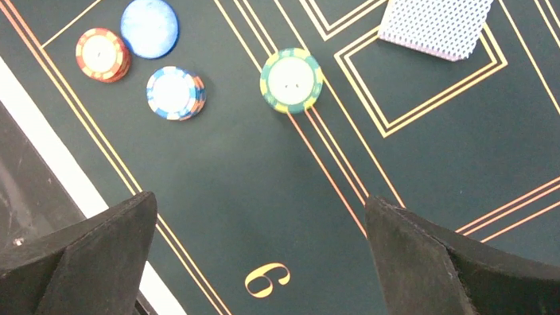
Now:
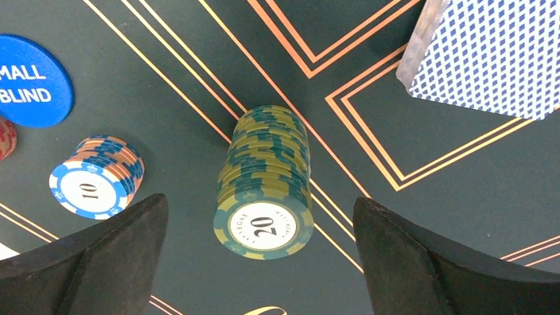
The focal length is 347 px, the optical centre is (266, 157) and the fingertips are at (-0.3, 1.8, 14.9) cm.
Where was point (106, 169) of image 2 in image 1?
[189, 76]
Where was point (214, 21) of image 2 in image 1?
[273, 1]
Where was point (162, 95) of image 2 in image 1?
[232, 44]
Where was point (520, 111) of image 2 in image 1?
[452, 50]
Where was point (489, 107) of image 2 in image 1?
[433, 45]
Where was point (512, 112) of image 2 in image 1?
[448, 51]
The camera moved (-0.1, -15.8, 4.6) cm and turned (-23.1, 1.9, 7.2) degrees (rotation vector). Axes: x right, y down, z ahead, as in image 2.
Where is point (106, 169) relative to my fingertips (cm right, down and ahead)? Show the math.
Match in image 1: (189, 76)
Lens distortion: small
Corrected for the turn = (189, 76) rotated by (23.1, -1.9, -7.2) degrees = (138, -84)
Shift in y = -84 − 169 = -253 px
Pixels from centre = -84 − 157 = -241 px
Depth = (focal length × move down − pixels from centre × move ahead) / shift = (347 × (-15.8) − (-241) × 4.6) / (-253) = (-5482.6 − (-1108.6)) / (-253) = -4374 / (-253) = 17.3 cm
Right of the camera = (x − centre x) × depth / focal length = (106 − 266) × 17.3 / 347 = -8.0 cm
Down from the camera = (y − centre y) × depth / focal length = (169 − 157) × 17.3 / 347 = 0.6 cm
Offset = (right, down, depth) − fingertips = (-8.0, 0.6, 17.3) − (-0.3, 1.8, 14.9) = (-7.7, -1.2, 2.4) cm
If I closed now, would that point be between the fingertips? no
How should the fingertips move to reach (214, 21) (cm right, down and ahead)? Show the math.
Match in image 1: (273, 1)
Lens distortion: small
Corrected for the turn = (273, 1) rotated by (23.1, -1.9, -7.2) degrees = (224, -218)
Shift in y = -218 − 21 = -239 px
Pixels from centre = -218 − 157 = -375 px
Depth = (focal length × move down − pixels from centre × move ahead) / shift = (347 × (-15.8) − (-375) × 4.6) / (-239) = (-5482.6 − (-1725)) / (-239) = -3757.6 / (-239) = 15.7 cm
Right of the camera = (x − centre x) × depth / focal length = (214 − 266) × 15.7 / 347 = -2.4 cm
Down from the camera = (y − centre y) × depth / focal length = (21 − 157) × 15.7 / 347 = -6.2 cm
Offset = (right, down, depth) − fingertips = (-2.4, -6.2, 15.7) − (-0.3, 1.8, 14.9) = (-2.1, -8.0, 0.8) cm
If I closed now, would that point be between the fingertips? no
